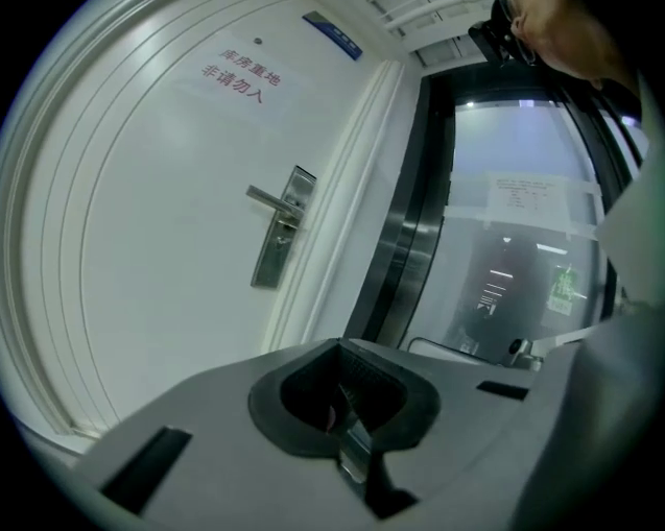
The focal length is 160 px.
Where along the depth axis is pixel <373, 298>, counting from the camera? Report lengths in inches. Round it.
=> about 21 in
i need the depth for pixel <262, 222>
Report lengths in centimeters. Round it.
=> about 36 cm
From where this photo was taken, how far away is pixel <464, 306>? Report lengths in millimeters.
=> about 439 mm
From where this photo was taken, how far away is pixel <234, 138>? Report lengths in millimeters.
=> about 260 mm
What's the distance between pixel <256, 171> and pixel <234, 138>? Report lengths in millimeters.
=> about 95 mm
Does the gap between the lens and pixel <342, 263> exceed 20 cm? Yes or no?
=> yes
